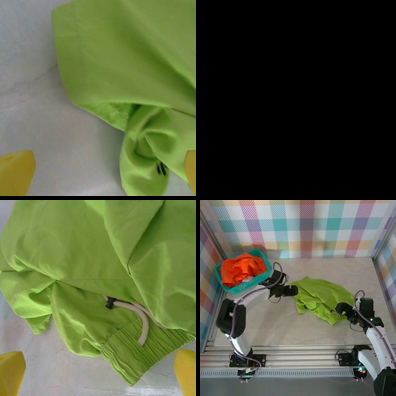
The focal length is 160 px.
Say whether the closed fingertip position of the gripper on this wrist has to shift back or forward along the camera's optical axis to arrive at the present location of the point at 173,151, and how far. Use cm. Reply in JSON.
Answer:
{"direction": "forward", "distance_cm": 4.7}

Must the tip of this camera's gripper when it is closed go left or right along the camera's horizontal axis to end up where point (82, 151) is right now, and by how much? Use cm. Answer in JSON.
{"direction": "left", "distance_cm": 2.4}

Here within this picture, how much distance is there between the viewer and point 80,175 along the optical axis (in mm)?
179

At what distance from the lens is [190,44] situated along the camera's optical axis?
0.174 m

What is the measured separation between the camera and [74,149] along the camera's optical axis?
0.177 m

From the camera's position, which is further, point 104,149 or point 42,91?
point 104,149

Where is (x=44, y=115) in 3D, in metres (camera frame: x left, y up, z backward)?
(0.055, -0.018, -0.168)

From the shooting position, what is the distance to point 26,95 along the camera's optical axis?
163 millimetres

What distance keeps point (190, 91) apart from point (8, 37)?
187 mm

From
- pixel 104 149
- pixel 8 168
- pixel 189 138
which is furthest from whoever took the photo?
pixel 104 149

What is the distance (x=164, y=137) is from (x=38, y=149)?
125 millimetres

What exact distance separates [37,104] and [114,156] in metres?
0.107

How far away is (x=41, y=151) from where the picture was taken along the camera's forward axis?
167 mm

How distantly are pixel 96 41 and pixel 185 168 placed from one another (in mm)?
122

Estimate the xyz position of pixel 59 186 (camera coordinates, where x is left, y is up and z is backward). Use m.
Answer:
(0.040, -0.094, -0.172)

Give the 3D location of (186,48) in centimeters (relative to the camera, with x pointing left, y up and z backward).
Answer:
(-9.7, 5.5, -16.9)

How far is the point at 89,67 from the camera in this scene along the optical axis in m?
0.145

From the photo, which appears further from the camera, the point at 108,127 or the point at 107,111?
the point at 108,127

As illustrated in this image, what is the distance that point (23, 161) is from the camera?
0.085 metres

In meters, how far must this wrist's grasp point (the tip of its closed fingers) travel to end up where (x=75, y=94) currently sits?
0.074

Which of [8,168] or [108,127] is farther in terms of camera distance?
[108,127]

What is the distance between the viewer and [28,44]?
16.5cm

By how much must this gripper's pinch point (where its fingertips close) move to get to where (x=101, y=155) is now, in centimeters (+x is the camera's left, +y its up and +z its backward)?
(0.3, -3.2, -9.5)

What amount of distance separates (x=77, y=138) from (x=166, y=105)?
0.100m

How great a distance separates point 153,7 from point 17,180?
0.189 meters

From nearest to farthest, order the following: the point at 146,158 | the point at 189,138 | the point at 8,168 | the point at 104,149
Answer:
the point at 8,168 < the point at 189,138 < the point at 146,158 < the point at 104,149

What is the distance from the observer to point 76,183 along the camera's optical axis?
177 millimetres
